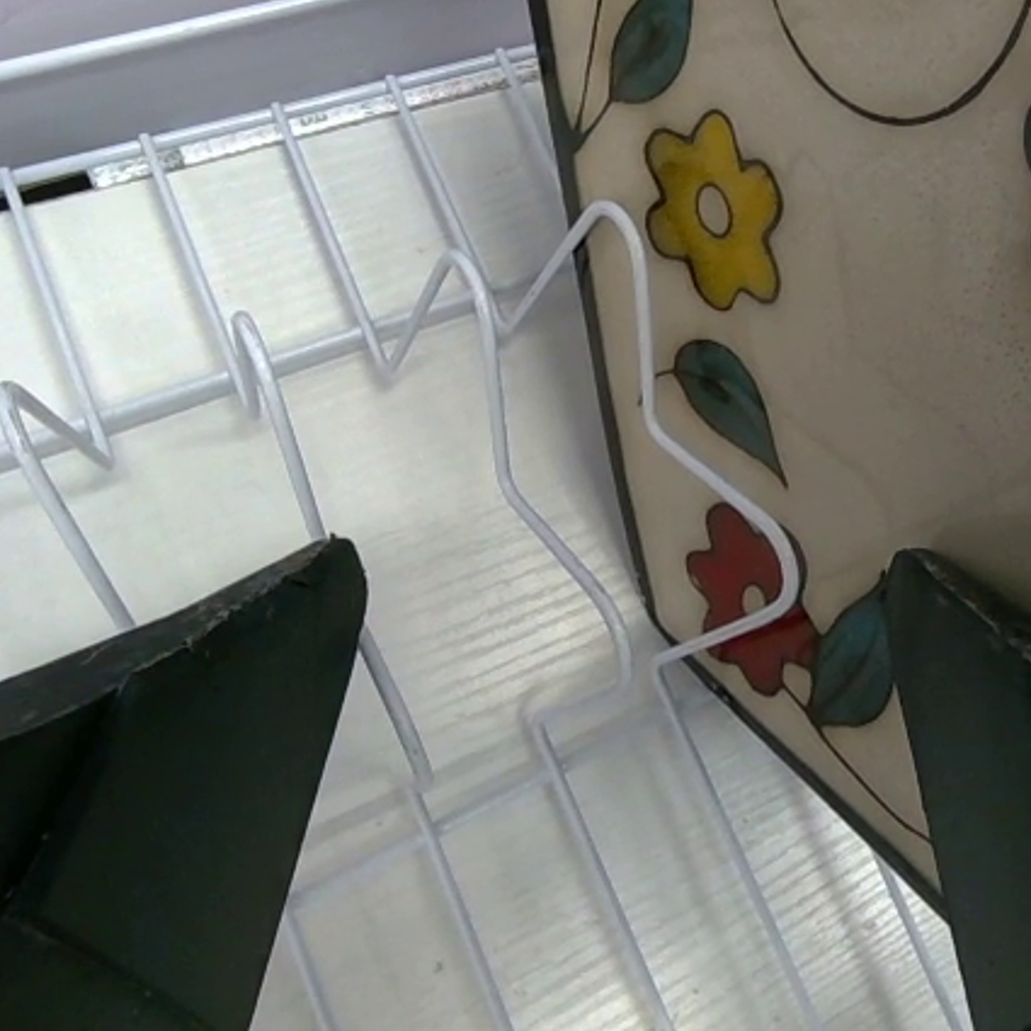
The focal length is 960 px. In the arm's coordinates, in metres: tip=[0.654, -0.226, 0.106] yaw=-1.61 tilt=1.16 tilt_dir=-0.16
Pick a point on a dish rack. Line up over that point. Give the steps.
Dish rack: at (554, 847)
Spot straight below the gripper: (542, 619)
Offset right in the image ≈ 0.005 m
Offset up in the image ≈ -0.052 m
Image right, in the arm's axes = (cos(yaw), sin(yaw)) = (cos(-1.61), sin(-1.61)) = (-0.039, -0.999)
Image up, in the arm's axes = (-sin(yaw), cos(yaw)) = (0.999, -0.039)
Move = offset right · image right + offset up · image up = 0.005 · (-0.039, -0.999) + (-0.052) · (0.999, -0.039) = (-0.052, -0.003) m
Goal = tip + move = (0.654, -0.226) + (-0.052, -0.003) = (0.602, -0.229) m
Length of the move = √((-0.052)² + (-0.003)²) = 0.052 m
Lined up before the move (within 0.02 m)? 0.052 ≥ 0.02, so no
